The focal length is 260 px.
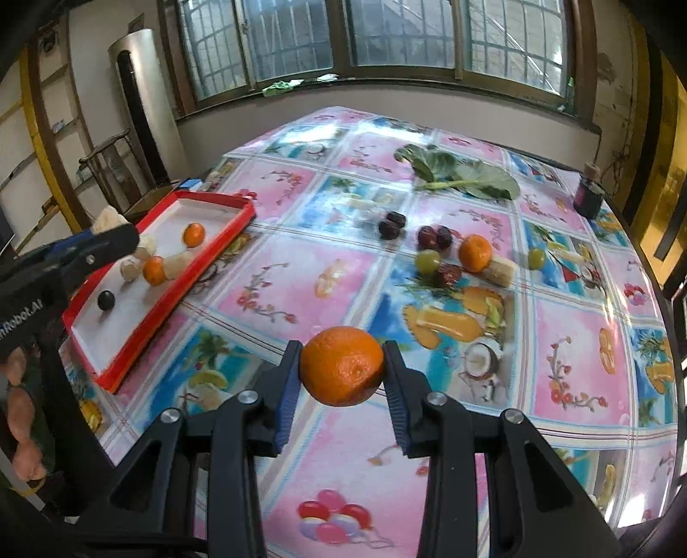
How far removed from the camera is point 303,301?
241mm

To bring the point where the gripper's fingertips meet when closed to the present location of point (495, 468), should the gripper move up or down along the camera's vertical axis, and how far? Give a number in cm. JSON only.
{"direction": "down", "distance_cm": 2.0}

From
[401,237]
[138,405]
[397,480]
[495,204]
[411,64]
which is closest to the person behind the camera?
[397,480]

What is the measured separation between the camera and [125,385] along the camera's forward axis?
185mm

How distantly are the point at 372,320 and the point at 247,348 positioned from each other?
0.109 meters

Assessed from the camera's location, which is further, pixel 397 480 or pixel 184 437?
pixel 397 480

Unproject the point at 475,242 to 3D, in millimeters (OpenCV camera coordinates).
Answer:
(128, -39, 225)

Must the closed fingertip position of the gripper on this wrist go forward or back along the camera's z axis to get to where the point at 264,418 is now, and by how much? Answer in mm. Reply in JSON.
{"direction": "back", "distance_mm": 57}

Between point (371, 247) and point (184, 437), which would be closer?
point (184, 437)

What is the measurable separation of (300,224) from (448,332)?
0.220 m

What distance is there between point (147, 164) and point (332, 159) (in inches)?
69.80

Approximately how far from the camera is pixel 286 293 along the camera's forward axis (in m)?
0.250

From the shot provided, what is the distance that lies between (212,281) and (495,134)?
4.322ft

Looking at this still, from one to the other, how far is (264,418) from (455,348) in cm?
16.6

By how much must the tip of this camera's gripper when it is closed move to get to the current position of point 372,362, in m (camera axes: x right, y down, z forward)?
(0.012, -0.005, -0.027)

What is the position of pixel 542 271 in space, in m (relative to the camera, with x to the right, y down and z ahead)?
(0.224, -0.013, 0.231)

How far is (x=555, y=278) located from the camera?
0.725 feet

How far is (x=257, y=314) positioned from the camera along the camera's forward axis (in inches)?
9.26

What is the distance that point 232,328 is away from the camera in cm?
22.7

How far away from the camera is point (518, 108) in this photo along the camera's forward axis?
806 millimetres

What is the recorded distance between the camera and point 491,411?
150 millimetres

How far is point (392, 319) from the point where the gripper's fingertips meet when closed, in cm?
9.8

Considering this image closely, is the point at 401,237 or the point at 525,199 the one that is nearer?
the point at 401,237

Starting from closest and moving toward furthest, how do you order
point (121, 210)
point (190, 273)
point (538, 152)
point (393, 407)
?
1. point (393, 407)
2. point (190, 273)
3. point (538, 152)
4. point (121, 210)

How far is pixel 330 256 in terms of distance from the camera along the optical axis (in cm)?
28.0

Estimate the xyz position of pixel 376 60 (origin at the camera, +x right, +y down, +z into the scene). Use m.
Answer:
(0.196, -1.202, 1.038)

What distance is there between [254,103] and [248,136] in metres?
0.236
